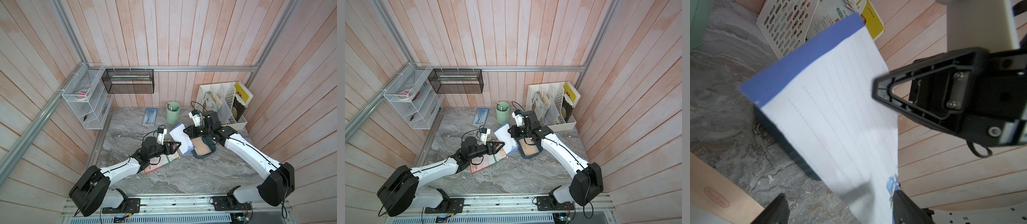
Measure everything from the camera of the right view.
Distance from the fingertips to the tan envelope at (705, 185): 6.5 inches.
